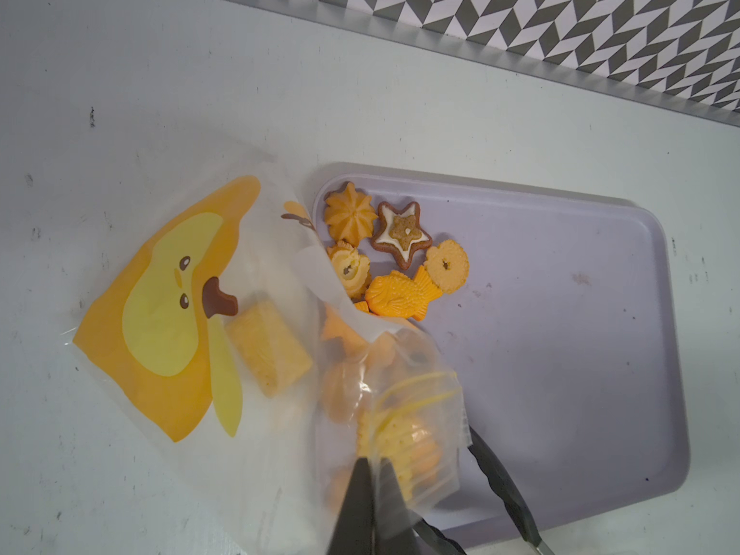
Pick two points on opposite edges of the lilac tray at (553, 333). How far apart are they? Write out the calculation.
Physical span ≈ 38.5 cm
Edge pixels: (450, 177), (681, 483)
Apparent span = √((681 - 450)² + (483 - 177)²) = 383 px
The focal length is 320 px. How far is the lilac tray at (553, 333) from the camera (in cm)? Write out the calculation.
Distance from the camera = focal length · physical span / apparent span = 320 · 38.5 / 383 = 32.2 cm
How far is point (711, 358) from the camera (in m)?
0.384
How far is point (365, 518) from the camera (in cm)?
6.9
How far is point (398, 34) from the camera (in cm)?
30.2
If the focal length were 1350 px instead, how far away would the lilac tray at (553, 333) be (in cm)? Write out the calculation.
Distance from the camera = focal length · physical span / apparent span = 1350 · 38.5 / 383 = 135.7 cm
